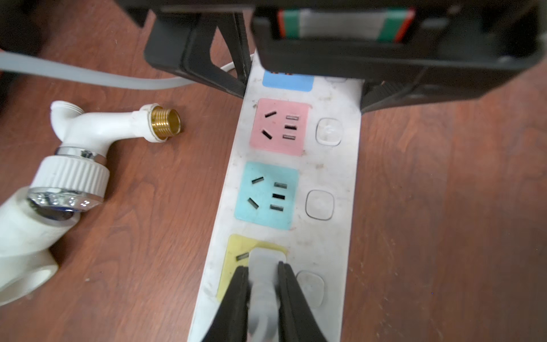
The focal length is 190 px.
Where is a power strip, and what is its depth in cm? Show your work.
Location: (285, 205)
Endpoints: (221, 197), (350, 226)
Apparent span = √((350 − 221)² + (226 − 197)²) = 132 px
True span ≈ 7.6 cm
Depth = focal length × true span / apparent span = 190 × 7.6 / 132 = 10.9 cm
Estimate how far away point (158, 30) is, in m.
0.079
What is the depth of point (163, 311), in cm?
13.2
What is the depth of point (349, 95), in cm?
12.3
